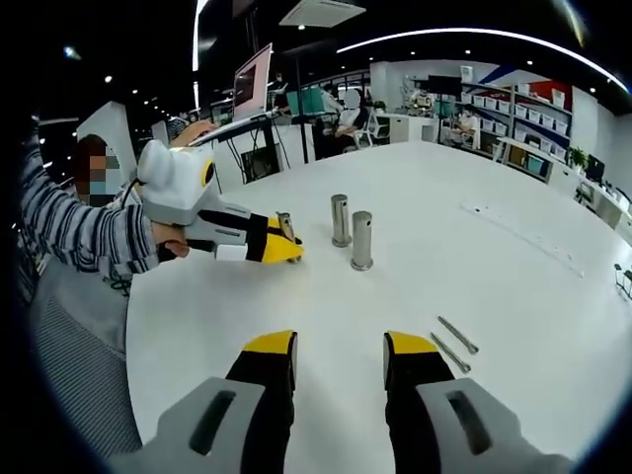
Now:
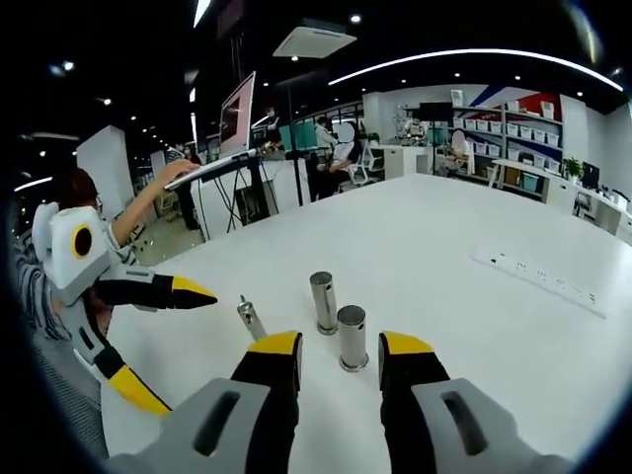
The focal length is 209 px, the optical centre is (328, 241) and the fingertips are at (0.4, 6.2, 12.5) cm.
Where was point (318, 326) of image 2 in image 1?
[333, 241]
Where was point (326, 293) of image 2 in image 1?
[342, 209]
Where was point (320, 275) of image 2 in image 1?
[338, 196]
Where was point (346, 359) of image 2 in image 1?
[356, 261]
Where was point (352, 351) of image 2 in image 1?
[361, 251]
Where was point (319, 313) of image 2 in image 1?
[335, 230]
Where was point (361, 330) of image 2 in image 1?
[369, 227]
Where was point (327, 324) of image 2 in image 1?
[340, 238]
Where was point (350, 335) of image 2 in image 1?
[360, 236]
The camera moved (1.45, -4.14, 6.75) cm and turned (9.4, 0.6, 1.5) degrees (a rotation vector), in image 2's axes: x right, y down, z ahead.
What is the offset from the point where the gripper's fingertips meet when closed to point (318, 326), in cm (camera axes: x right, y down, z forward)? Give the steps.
In image 1: (333, 241)
Lens distortion: too large to triangulate
Estimated depth: about 20.1 cm
Right of the camera: about -1.1 cm
Down from the camera: about 8.7 cm
Offset = (right, down, depth) - fingertips = (-1.1, 8.7, 20.1) - (0.4, 6.2, 12.5) = (-1.5, 2.5, 7.6) cm
Between the fingers? no
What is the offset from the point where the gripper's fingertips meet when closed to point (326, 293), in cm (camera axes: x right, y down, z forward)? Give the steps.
In image 1: (342, 209)
Lens distortion: small
Without the rotation = (342, 209) rotated by (-9.4, -0.6, -1.5) degrees = (339, 243)
Shift in y = 243 - 293 = -50 px
Pixels from centre = 243 - 241 = 2 px
Depth = (focal length * move down - pixels from centre * move ahead) / shift = (209 * (-4.14) - 2 * 6.75) / (-50) = (-865.26 - 13.5) / (-50) = -878.76 / (-50) = 17.6 cm
Right of the camera = (x - centre x) * depth / focal length = (326 - 328) * 17.6 / 209 = -0.2 cm
Down from the camera = (y - centre y) * depth / focal length = (293 - 241) * 17.6 / 209 = 4.4 cm
Offset = (right, down, depth) - fingertips = (-0.2, 4.4, 17.6) - (0.4, 6.2, 12.5) = (-0.6, -1.8, 5.1) cm
Between the fingers? no
